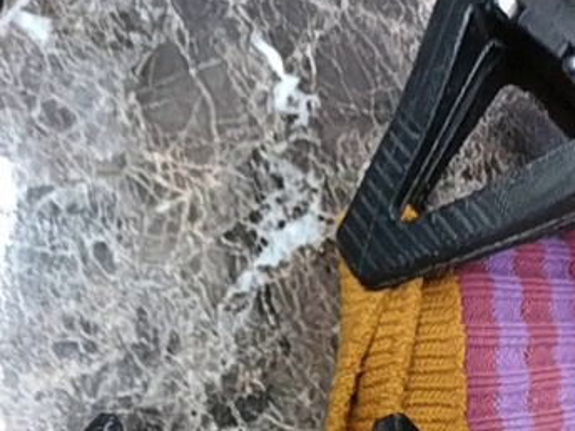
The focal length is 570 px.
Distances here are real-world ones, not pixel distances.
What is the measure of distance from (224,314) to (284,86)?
0.066 metres

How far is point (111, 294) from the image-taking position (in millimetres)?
122

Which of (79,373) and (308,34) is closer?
(79,373)

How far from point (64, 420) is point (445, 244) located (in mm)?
86

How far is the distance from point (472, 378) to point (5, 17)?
15.6cm

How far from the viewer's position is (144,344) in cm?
11.9

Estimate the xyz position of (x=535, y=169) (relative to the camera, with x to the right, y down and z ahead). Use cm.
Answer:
(4.6, -0.8, 10.0)

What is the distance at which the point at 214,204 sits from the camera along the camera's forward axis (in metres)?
0.137

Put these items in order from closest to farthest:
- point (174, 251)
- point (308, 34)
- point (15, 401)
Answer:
point (15, 401) < point (174, 251) < point (308, 34)

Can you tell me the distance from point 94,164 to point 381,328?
0.077m

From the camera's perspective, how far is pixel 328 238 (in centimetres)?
14.0

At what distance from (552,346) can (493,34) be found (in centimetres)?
7.8

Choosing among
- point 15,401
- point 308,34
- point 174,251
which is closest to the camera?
point 15,401

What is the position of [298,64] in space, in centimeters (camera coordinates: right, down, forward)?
(0.3, -4.3, 16.0)

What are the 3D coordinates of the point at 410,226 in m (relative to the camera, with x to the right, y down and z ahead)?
(0.025, 0.002, 0.117)

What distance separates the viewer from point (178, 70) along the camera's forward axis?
150 millimetres

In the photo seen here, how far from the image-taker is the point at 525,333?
0.434 feet

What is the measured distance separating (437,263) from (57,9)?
0.407 ft

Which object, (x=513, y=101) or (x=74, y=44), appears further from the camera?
(x=513, y=101)

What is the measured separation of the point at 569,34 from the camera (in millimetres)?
95

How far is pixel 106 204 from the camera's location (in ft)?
0.426

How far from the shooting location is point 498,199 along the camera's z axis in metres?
0.105
